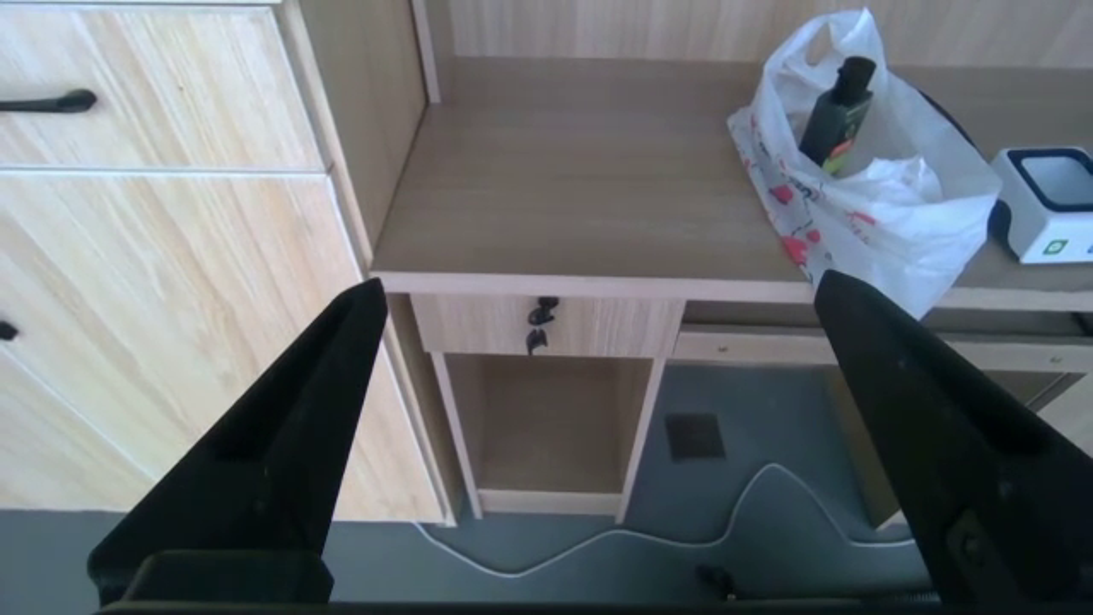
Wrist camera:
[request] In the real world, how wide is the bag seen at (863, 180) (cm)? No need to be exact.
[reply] Close to 30 centimetres.
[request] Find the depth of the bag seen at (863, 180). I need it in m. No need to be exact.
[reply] Roughly 0.47 metres from the viewpoint.
